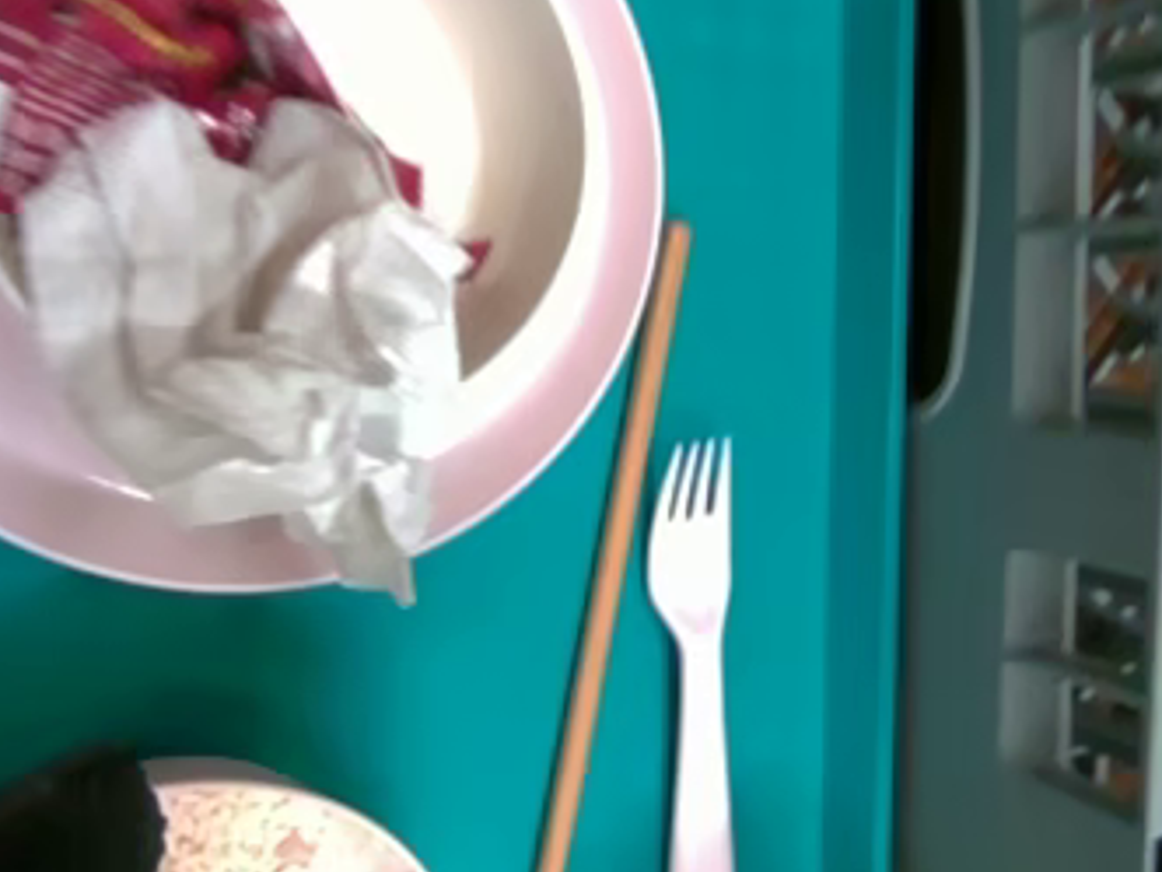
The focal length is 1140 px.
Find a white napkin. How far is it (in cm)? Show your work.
Location: (243, 288)
Opposite edges: (27, 284), (456, 372)
Span in the image = sqrt((456 - 27)**2 + (372 - 284)**2) = 438 px
True span ~ 7.3 cm
Distance = focal length * true span / span in the image = 1140 * 7.3 / 438 = 19.0 cm
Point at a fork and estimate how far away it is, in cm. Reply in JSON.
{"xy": [691, 499], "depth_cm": 31.4}
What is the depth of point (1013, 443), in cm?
30.7
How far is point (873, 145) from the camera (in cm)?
32.8
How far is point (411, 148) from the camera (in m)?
0.268
